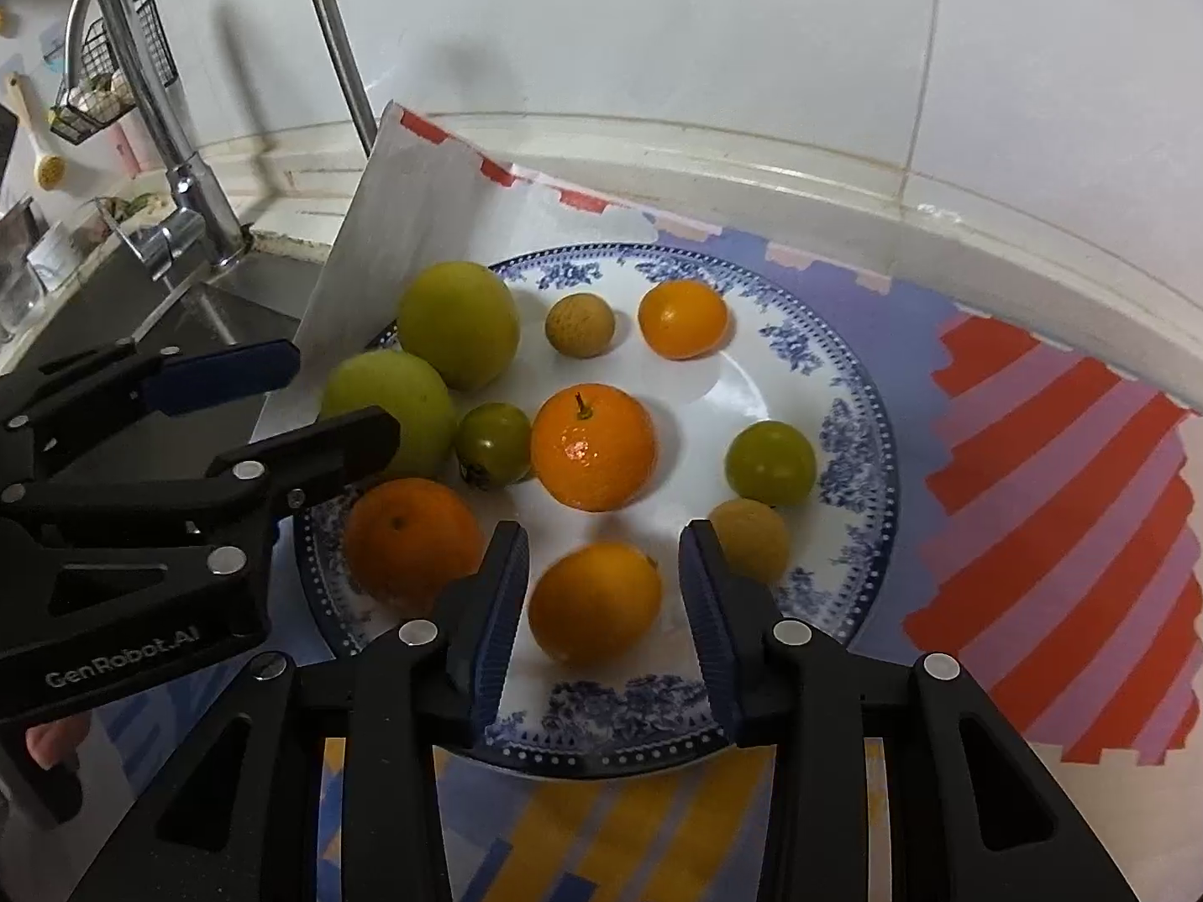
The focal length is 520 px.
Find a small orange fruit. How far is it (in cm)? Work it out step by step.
Location: (681, 316)
Opposite edges: (642, 334), (723, 302)
Size in the image = sqrt((723 - 642)**2 + (334 - 302)**2) = 87 px
Actual size ~ 3.4 cm
Distance = focal length * actual size / size in the image = 520 * 3.4 / 87 = 20.3 cm
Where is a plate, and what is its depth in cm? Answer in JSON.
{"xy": [639, 714], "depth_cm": 11.9}
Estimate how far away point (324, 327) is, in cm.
20.1
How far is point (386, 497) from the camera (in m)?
0.138
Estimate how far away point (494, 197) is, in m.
0.248
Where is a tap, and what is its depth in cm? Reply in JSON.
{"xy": [196, 191], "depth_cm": 30.3}
